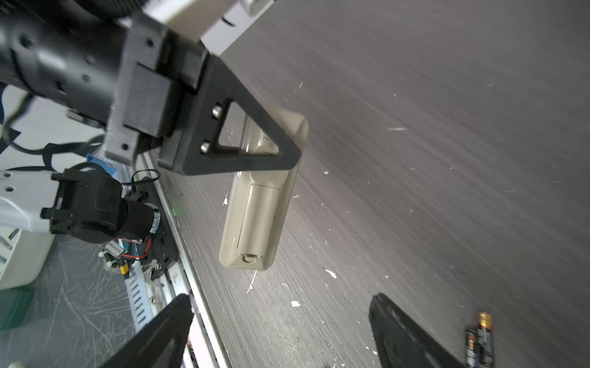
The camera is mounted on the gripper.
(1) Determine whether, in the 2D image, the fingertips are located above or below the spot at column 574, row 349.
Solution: Above.
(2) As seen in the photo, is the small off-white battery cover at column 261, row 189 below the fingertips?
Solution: No.
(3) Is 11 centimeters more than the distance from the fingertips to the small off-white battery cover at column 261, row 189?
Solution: Yes.
